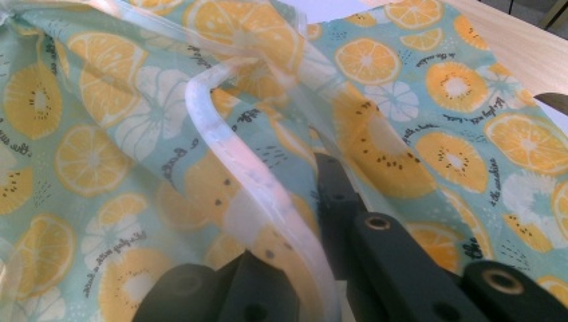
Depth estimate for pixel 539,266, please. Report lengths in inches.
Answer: Approximately 6.0 inches.
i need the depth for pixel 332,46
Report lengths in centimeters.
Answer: The depth is 24.9 centimeters.
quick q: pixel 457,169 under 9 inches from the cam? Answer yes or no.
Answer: Yes.
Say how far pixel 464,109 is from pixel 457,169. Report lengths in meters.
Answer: Looks like 0.052 meters.
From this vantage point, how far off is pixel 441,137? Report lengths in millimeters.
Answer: It's 194 millimeters away.
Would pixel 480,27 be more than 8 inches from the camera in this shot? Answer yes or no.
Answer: Yes.
